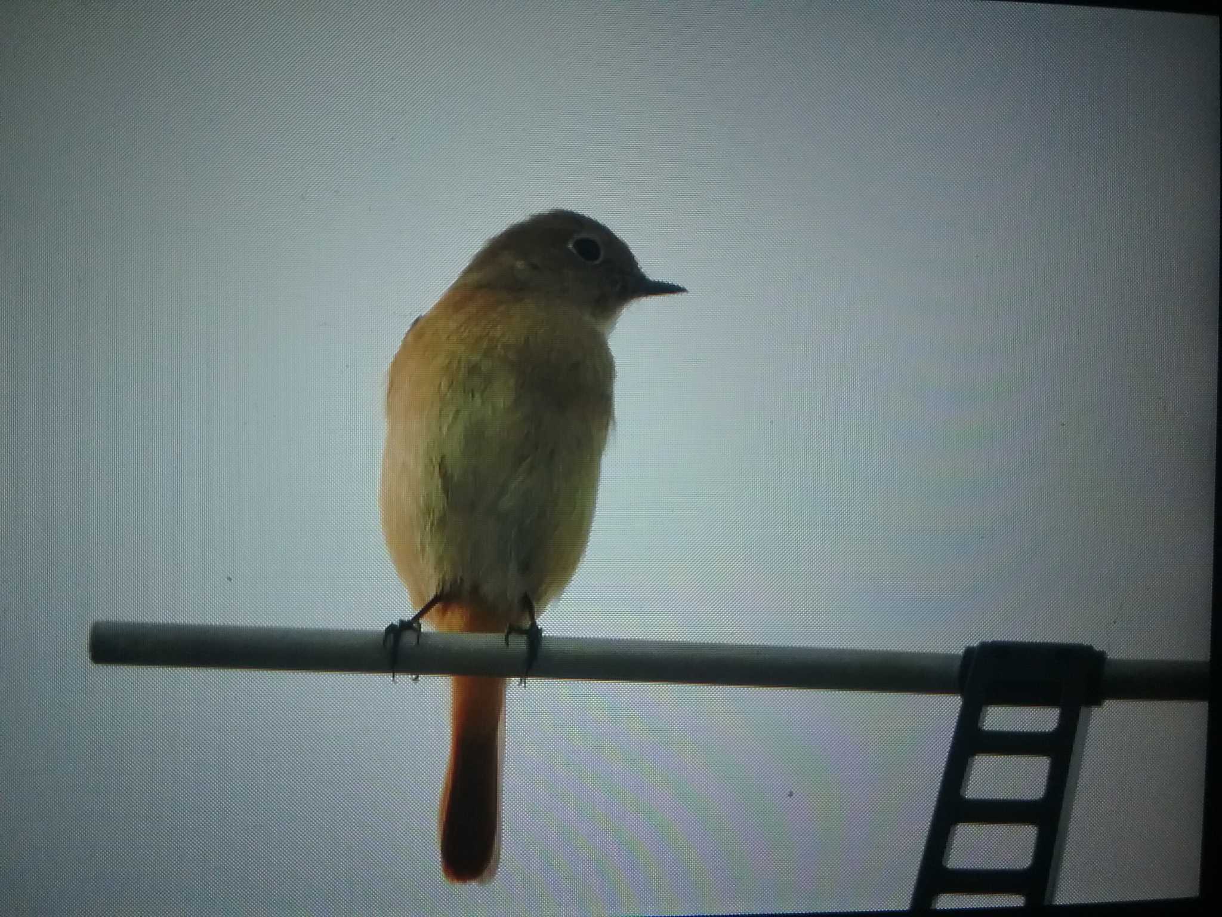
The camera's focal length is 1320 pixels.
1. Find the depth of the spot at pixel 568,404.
From the viewpoint of this photo, the spot at pixel 568,404 is 0.279 meters away.
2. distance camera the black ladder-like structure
The range from the camera to the black ladder-like structure is 0.252 meters.
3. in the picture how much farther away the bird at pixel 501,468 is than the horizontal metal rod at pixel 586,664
The bird at pixel 501,468 is farther from the camera than the horizontal metal rod at pixel 586,664 by 0.036 meters.
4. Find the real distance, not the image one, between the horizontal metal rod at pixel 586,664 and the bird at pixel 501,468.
The vector from the horizontal metal rod at pixel 586,664 to the bird at pixel 501,468 has a length of 0.053 meters.
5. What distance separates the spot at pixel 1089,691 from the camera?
The spot at pixel 1089,691 has a depth from the camera of 0.253 meters.
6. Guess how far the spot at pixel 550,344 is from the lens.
The range from the camera to the spot at pixel 550,344 is 0.286 meters.
